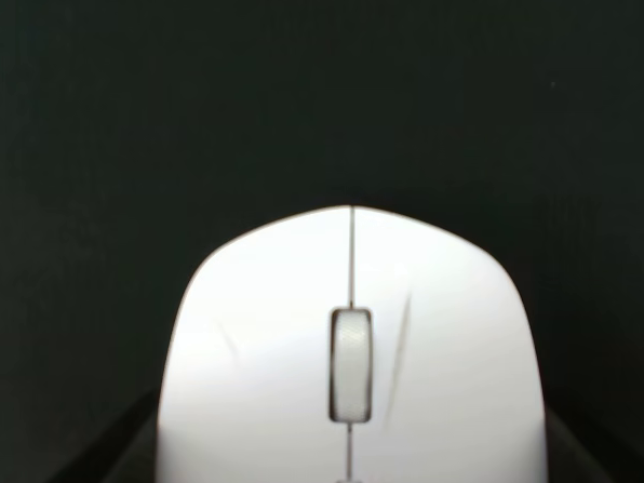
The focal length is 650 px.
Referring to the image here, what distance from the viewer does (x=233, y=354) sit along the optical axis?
0.100m

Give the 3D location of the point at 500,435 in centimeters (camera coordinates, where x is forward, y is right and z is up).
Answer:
(9.8, 2.7, -2.9)

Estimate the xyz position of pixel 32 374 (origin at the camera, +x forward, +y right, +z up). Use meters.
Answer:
(0.130, -0.057, -0.026)

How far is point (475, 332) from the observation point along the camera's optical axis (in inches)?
3.97

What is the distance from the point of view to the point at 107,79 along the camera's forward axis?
12.4 cm

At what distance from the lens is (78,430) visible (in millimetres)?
132

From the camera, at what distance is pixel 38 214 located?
0.416 ft

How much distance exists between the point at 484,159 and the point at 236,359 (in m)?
0.061

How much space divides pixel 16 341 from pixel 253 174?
0.188ft

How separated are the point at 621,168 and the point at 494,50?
0.110 ft

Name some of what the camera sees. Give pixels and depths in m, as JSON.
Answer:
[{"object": "mouse", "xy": [352, 353], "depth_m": 0.099}]

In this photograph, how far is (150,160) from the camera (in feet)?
0.411

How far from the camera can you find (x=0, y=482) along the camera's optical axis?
13.2 centimetres

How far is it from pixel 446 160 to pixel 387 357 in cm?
4.5

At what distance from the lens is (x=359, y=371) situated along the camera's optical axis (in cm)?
9.8
